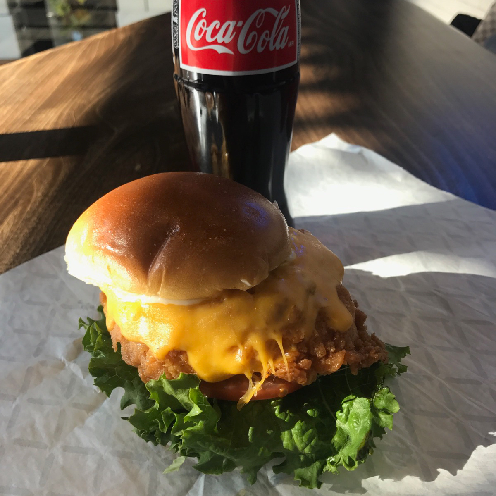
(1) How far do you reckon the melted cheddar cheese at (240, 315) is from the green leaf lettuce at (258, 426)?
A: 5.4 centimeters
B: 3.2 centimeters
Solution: A: 5.4 centimeters
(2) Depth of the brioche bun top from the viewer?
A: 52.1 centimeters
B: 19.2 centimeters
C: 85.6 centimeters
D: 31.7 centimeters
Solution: D: 31.7 centimeters
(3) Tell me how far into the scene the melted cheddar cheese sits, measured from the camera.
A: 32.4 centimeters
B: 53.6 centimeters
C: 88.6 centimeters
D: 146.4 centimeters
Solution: A: 32.4 centimeters
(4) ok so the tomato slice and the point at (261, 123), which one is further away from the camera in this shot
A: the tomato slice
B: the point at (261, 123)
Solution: B: the point at (261, 123)
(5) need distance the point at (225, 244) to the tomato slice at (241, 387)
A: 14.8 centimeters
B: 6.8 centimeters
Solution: B: 6.8 centimeters
